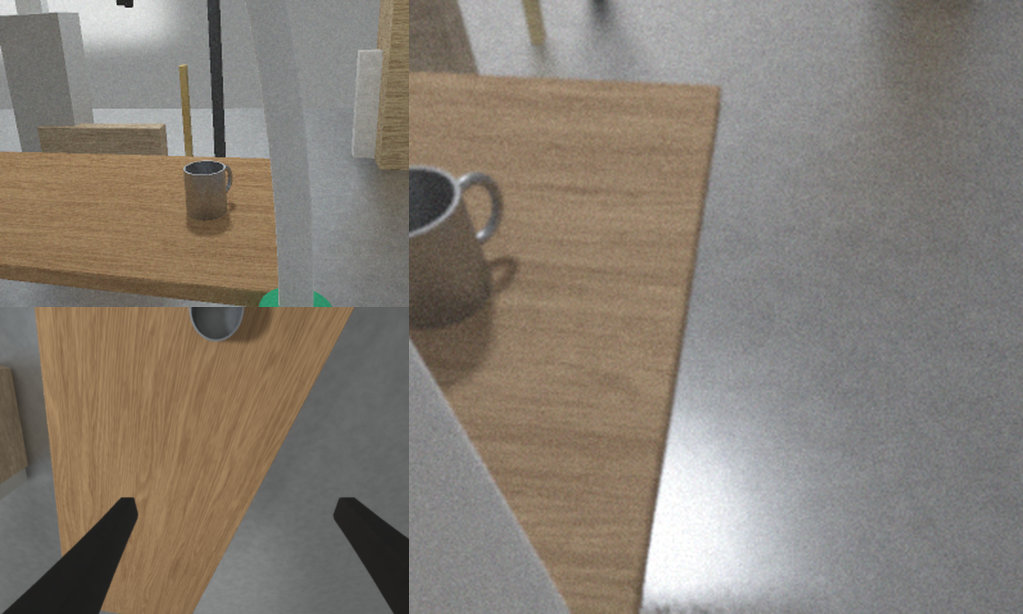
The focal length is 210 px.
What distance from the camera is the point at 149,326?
15.98 inches

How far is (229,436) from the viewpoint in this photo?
0.506m

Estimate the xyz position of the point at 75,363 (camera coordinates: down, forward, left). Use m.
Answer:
(-0.201, 0.444, 0.268)

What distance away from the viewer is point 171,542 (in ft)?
2.315

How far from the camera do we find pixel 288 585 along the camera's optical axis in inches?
82.09

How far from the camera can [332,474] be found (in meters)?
1.425

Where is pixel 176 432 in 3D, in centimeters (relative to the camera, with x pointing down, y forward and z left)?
(-6.5, 50.9, 6.7)

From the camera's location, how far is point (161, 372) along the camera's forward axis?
44.5cm

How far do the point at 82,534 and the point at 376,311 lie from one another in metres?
1.568

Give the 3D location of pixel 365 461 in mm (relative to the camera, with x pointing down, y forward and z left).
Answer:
(12, 1366, -1062)

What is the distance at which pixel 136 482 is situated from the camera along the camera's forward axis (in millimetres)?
587

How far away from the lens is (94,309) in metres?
0.397

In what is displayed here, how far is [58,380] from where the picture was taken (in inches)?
18.22
